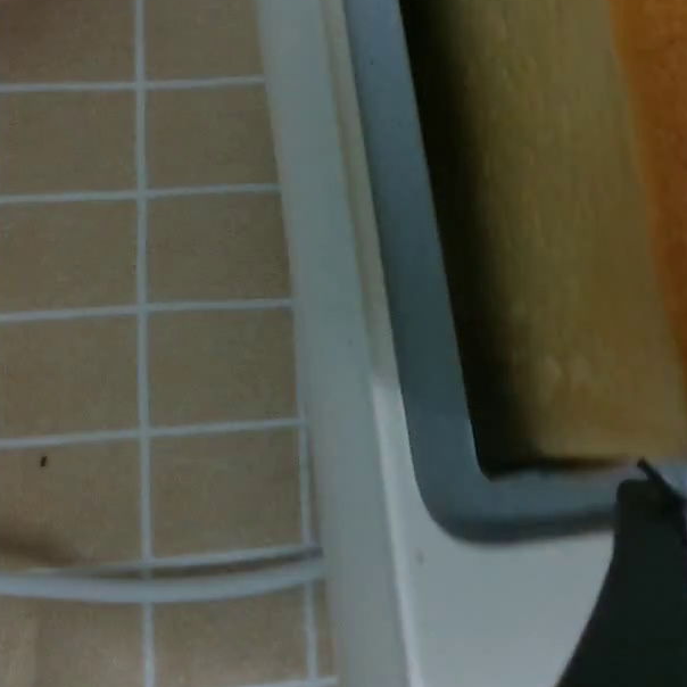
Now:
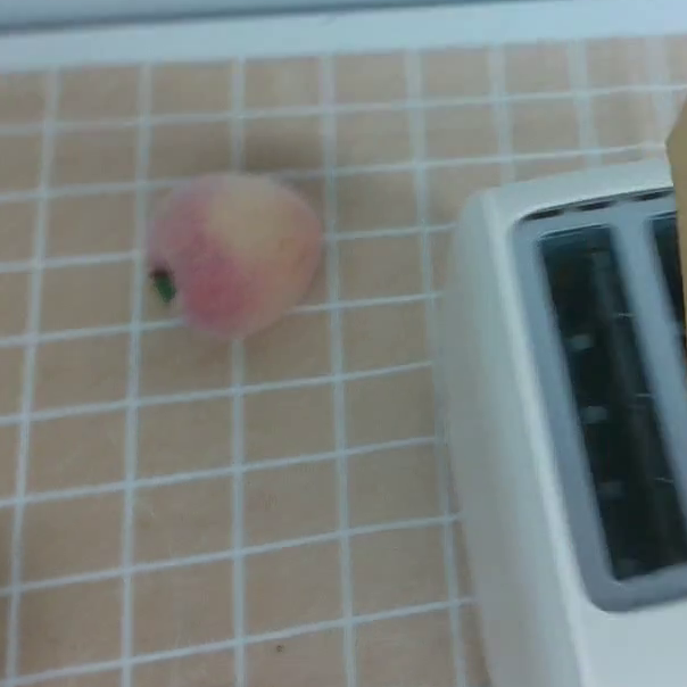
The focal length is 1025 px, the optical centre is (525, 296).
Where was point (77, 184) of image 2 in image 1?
out of view
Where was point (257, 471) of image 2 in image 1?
[18, 207]
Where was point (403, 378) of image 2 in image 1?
[241, 92]
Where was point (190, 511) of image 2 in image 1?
out of view
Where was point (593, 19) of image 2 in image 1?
out of view
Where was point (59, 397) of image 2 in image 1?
out of view
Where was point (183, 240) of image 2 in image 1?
out of view
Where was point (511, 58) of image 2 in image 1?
out of view
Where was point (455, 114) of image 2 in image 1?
out of view
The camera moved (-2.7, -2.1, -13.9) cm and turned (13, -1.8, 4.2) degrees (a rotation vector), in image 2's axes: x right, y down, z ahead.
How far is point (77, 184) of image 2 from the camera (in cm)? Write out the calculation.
Same point in image 1: out of view, so can't triangulate
Depth by eye ≈ 50.4 cm
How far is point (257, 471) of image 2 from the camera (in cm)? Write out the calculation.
Same point in image 1: (18, 207)
Lens distortion: small
With the camera's turn undone = (18, 207) rotated by (-13, 1.8, -4.2) degrees = (56, 476)
Parallax in x = 56 - 257 = -201 px
Pixels from centre = 56 - 525 = -469 px
Depth = (focal length * move right - pixels from centre * move ahead) / parallax = (1025 * (-2.7) - (-469) * (-13.9)) / (-201) = (-2767.5 - 6519.1) / (-201) = -9286.6 / (-201) = 46.2 cm
